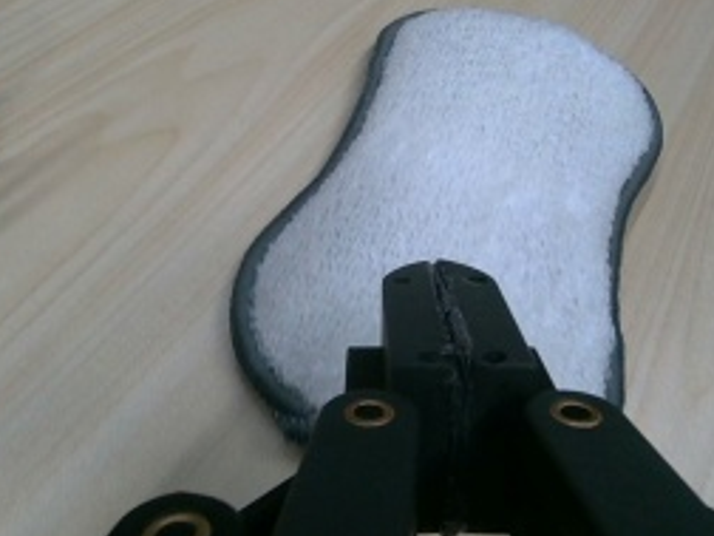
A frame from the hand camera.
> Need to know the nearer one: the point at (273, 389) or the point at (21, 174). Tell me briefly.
The point at (273, 389).
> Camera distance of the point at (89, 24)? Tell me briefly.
Close to 213 millimeters.
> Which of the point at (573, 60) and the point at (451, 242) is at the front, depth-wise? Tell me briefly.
Pretty sure it's the point at (451, 242).
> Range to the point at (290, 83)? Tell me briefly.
The point at (290, 83) sits about 209 millimeters away.
